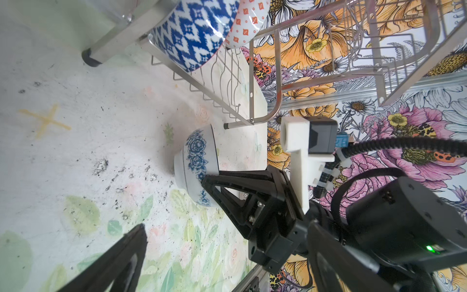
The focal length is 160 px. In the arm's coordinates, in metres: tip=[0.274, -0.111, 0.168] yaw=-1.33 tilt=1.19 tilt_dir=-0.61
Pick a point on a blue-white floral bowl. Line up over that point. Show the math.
Blue-white floral bowl: at (195, 162)
Going straight down, the gripper lands at: (86, 209)
Gap right in the image ≈ 0.068 m
Gap up in the image ≈ 0.045 m
Image right, in the arm's axes = (cos(yaw), sin(yaw)) = (cos(-1.33), sin(-1.33)) = (0.238, -0.971)
Image up, in the arm's axes = (-sin(yaw), cos(yaw)) = (0.971, 0.238)
Move = gap right * image right + gap up * image up = 0.068 * (0.238, -0.971) + 0.045 * (0.971, 0.238) = (0.060, -0.055) m
Goal = tip + move = (0.274, -0.111) + (0.060, -0.055) = (0.334, -0.166) m
Length of the move = sqrt(0.060^2 + (-0.055)^2) = 0.081 m
Lined up to begin with (within 0.02 m)? 0.081 >= 0.02, so no
